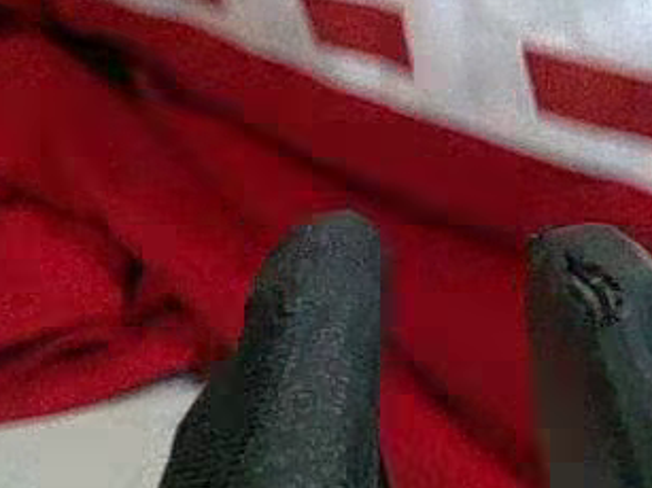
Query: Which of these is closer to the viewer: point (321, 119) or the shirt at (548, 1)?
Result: The shirt at (548, 1).
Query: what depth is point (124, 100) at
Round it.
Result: 23 centimeters.
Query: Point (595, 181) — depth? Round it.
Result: 15 centimeters.
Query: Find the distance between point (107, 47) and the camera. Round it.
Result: 24 centimeters.
